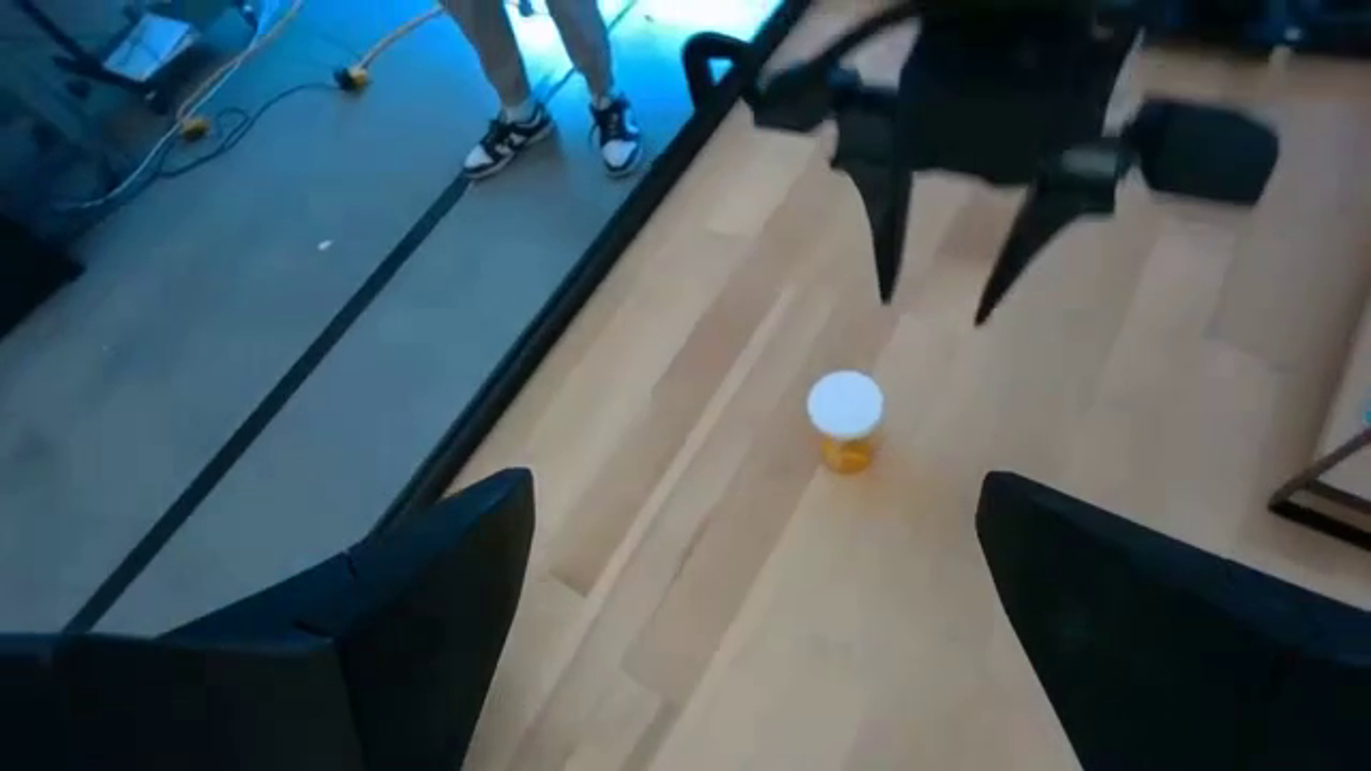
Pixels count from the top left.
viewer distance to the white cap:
42.7 cm.
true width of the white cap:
4.4 cm.
